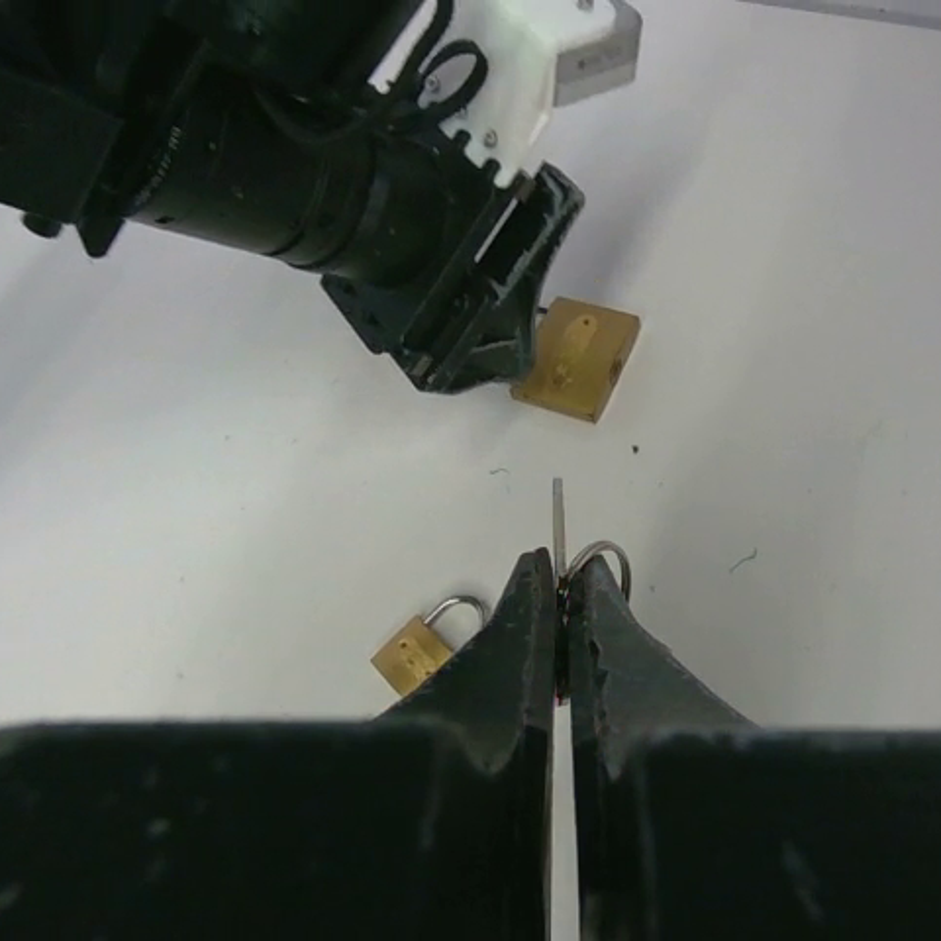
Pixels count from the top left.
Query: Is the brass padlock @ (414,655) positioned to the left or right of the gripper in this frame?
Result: left
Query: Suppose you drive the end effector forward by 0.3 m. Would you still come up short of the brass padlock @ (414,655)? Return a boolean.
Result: false
